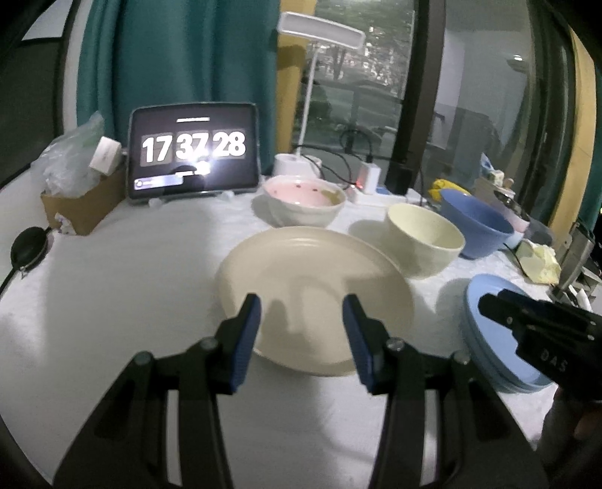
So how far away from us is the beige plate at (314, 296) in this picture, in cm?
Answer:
23.0
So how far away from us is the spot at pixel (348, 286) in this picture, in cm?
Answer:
25.0
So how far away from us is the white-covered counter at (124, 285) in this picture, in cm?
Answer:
19.7
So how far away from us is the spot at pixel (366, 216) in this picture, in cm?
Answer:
41.2
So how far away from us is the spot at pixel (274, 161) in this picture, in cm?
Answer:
42.0
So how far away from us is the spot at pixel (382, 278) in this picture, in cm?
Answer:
25.6
